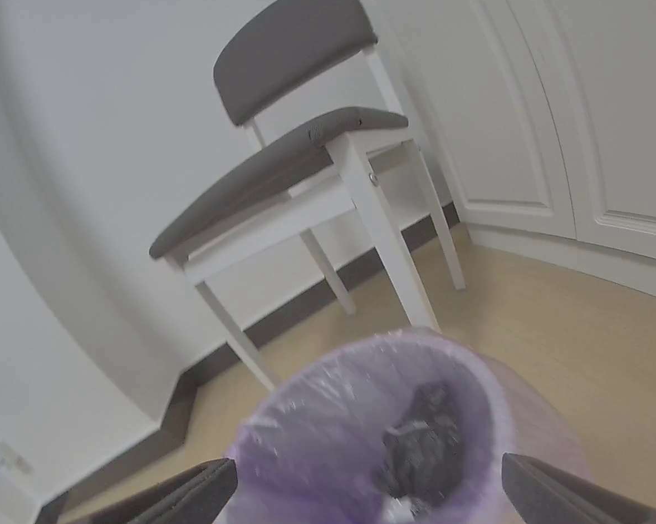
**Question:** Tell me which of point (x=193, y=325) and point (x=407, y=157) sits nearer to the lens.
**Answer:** point (x=407, y=157)

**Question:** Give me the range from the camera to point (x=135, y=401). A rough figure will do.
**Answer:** 63 cm

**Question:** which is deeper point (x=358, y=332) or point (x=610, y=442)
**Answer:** point (x=358, y=332)

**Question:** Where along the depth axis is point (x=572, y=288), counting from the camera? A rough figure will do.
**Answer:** 46 cm

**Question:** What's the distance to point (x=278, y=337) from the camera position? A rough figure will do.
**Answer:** 95 cm

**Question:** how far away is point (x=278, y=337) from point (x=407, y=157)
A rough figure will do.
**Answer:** 69 cm

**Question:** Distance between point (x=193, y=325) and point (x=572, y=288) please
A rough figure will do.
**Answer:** 105 cm

